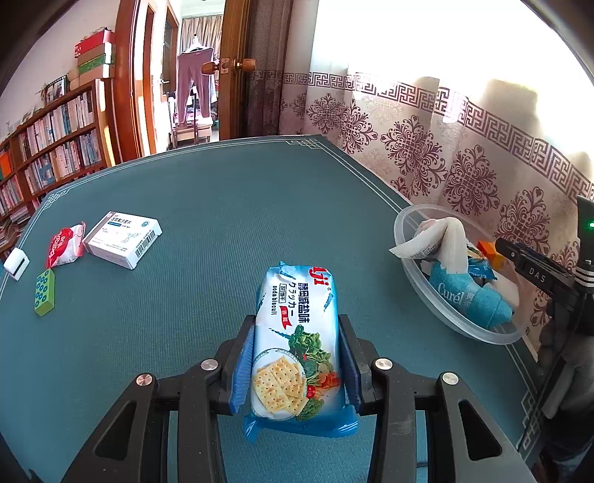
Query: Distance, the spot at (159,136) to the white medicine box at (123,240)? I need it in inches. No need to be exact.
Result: About 111 in, straight-line.
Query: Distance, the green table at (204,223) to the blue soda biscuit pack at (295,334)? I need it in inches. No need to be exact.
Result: About 8 in, straight-line.
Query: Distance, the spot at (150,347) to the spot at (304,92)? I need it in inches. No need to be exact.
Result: About 36 in, straight-line.
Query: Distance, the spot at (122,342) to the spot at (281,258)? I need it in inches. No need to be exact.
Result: About 7 in, straight-line.
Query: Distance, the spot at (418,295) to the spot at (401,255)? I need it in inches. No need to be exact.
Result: About 2 in, straight-line.
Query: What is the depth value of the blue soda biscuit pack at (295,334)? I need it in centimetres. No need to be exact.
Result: The camera is 10 cm from the blue soda biscuit pack at (295,334).
